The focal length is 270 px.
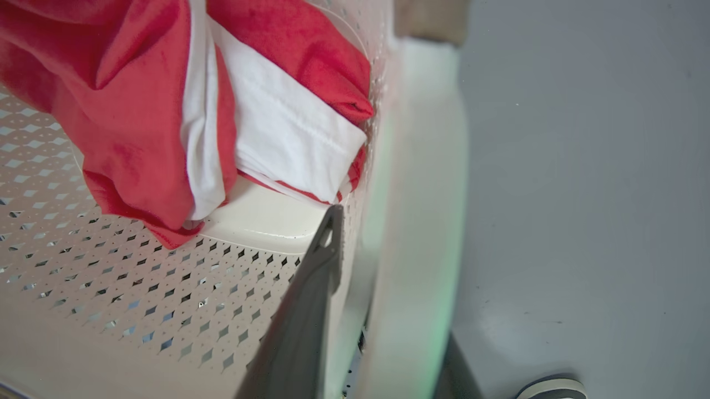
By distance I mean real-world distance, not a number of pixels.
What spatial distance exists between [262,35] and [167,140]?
0.081 meters

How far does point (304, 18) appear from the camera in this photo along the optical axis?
158 mm

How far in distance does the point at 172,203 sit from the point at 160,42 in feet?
0.316

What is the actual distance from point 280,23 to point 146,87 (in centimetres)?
8.3

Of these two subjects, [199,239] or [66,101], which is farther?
[199,239]

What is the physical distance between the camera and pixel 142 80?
146 millimetres

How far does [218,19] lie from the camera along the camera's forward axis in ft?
0.512

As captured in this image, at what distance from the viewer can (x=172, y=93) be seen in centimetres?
14.5

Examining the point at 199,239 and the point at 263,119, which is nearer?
the point at 263,119

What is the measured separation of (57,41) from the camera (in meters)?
0.141

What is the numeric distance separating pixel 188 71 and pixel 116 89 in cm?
4.6

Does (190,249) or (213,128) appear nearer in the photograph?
(213,128)

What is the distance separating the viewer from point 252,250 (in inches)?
8.96

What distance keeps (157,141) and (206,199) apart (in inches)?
1.81

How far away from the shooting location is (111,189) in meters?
0.196

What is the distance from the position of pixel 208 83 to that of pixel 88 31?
0.243 feet

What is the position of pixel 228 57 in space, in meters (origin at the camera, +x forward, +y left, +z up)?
(0.157, 0.072, 0.081)

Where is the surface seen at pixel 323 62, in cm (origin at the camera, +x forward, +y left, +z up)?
(16.5, 1.8, 8.1)

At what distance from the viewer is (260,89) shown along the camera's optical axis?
0.160 metres

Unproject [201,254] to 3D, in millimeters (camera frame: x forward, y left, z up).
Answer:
(216, 120, -46)

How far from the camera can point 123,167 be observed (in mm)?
178
